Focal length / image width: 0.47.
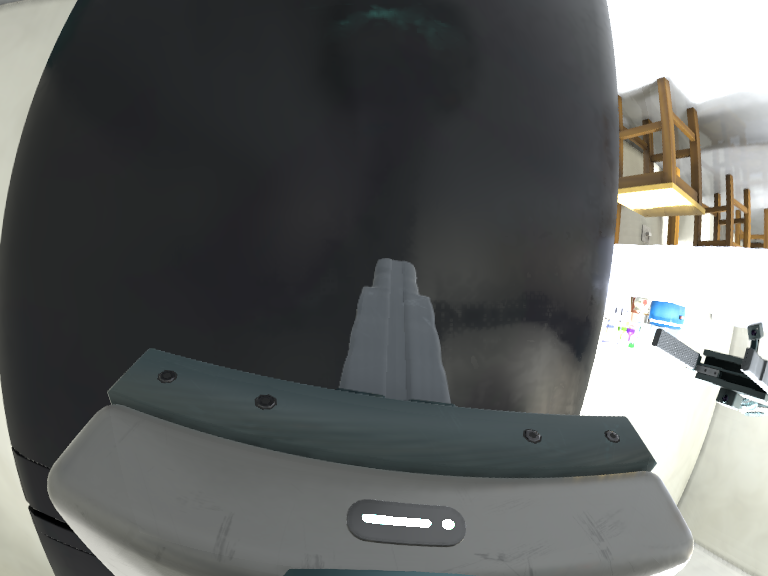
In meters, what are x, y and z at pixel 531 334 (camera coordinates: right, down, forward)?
(0.152, 0.048, 0.350)

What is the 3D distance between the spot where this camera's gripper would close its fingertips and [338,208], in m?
0.10

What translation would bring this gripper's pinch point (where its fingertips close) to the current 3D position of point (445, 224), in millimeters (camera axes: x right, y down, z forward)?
(48, -50, 96)

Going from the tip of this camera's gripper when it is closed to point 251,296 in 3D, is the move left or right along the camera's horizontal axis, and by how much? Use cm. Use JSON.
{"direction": "left", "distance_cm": 10.6}

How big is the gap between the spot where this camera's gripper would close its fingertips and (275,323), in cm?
11.2

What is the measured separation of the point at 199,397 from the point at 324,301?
0.21 meters

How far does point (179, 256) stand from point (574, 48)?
0.50 metres

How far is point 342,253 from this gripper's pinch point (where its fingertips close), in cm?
8.4

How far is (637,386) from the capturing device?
157.7 centimetres

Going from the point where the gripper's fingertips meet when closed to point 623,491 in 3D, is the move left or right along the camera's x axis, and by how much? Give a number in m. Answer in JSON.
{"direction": "right", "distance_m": 0.045}

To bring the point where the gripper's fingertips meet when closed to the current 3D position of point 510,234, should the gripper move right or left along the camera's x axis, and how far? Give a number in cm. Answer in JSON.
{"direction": "right", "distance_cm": 11.5}

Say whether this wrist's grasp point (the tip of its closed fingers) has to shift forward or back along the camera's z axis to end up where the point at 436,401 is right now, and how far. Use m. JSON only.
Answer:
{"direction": "back", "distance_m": 0.113}

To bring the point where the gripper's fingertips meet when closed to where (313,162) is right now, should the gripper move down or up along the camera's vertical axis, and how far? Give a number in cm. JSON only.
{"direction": "up", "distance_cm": 9.3}

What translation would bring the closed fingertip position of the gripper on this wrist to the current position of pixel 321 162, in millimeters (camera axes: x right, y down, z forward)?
(-54, -93, 59)

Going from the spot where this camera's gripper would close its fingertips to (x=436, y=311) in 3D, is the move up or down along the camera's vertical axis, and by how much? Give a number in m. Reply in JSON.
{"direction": "down", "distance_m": 0.025}

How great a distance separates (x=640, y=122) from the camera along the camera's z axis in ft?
3.86

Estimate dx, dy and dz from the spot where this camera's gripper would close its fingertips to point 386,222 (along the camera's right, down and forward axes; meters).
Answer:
(-0.003, -0.048, 0.080)

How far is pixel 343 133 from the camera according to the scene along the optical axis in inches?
10.63

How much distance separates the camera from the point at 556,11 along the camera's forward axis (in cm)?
33.3

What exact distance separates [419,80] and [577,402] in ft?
1.34
